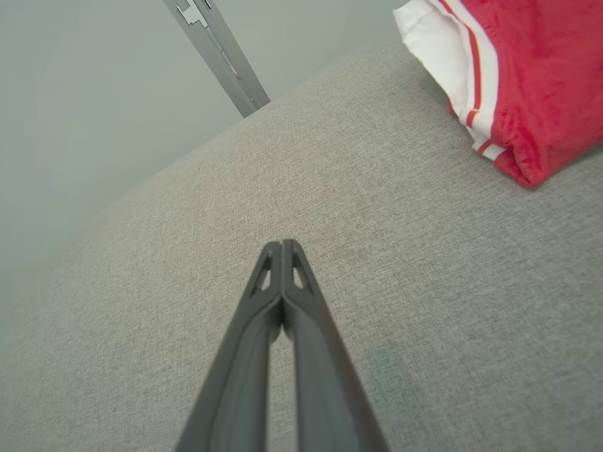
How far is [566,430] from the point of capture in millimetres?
113

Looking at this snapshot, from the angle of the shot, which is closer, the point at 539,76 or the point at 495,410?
the point at 495,410

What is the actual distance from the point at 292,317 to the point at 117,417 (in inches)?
7.66

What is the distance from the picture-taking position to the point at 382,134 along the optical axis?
0.241m

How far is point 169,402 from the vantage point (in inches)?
7.09

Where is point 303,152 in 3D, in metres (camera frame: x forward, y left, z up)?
(0.271, -0.002, 0.064)

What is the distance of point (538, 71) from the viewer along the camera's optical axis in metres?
0.175

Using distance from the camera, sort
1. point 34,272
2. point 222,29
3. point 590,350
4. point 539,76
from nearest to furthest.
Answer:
1. point 590,350
2. point 539,76
3. point 34,272
4. point 222,29

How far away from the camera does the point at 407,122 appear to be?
0.238 m

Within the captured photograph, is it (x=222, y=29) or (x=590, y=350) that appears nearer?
(x=590, y=350)

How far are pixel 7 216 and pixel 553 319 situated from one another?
1.078 metres

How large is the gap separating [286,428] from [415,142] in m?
0.192

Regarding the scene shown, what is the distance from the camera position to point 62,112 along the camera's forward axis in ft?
2.017

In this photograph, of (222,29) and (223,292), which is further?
(222,29)

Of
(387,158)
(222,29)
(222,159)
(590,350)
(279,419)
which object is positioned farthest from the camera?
(222,29)

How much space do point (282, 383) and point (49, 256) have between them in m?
0.464

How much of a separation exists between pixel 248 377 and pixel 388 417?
0.340 feet

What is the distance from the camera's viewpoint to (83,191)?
2.432 feet

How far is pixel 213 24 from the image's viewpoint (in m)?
0.585

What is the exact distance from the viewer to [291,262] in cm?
9.2

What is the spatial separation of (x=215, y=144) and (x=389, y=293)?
0.312 meters

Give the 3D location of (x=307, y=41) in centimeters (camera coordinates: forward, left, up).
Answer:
(64.2, -1.2, 38.6)

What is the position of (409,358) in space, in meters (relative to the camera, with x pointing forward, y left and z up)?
(0.145, -0.049, -0.060)
